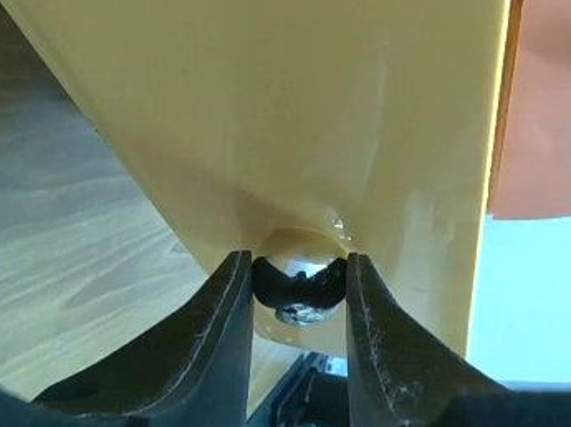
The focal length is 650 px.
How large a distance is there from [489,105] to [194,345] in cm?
5.7

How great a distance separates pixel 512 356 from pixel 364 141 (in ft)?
2.94

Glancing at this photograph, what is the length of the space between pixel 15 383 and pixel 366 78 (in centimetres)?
23.0

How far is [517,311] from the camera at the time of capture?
3.006 ft

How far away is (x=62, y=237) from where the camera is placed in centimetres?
28.4

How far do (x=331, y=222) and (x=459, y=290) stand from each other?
0.136 feet

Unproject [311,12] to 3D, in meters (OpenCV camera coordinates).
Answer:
(0.004, -0.028, 0.089)

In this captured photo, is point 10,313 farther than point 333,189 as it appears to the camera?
Yes

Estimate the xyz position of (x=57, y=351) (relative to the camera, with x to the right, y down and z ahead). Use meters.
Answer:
(-0.100, 0.061, 0.295)

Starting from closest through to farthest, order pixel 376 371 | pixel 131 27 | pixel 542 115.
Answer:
pixel 376 371 → pixel 131 27 → pixel 542 115

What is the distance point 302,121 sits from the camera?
4.35 inches

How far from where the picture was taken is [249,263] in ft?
0.45

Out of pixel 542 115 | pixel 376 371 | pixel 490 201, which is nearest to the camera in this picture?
pixel 376 371

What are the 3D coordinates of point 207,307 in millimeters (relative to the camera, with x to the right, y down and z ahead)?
(-13, 15, 109)

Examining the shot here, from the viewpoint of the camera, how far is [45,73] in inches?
10.16

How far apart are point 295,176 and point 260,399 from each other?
501mm

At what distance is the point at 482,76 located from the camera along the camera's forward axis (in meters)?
0.09

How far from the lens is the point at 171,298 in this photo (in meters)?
0.40

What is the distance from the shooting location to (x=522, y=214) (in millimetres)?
251

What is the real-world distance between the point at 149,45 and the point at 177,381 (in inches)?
2.14

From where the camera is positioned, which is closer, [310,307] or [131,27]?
[131,27]

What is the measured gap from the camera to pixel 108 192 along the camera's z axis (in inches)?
12.33

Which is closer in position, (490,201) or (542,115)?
(542,115)
